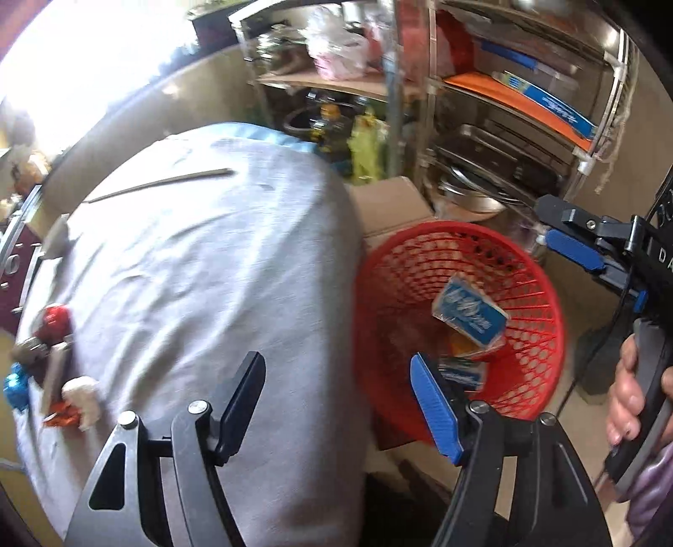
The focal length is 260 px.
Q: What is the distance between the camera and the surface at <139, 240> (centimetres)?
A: 27.1 centimetres from the camera.
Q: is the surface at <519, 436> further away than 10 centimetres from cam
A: No
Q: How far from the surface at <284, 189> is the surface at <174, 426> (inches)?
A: Somewhere around 9.6 inches.
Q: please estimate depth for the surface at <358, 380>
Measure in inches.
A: Somewhere near 7.7 inches.
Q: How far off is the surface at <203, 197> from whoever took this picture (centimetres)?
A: Estimated at 28.4 centimetres.
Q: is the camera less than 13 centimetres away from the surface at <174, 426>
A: Yes
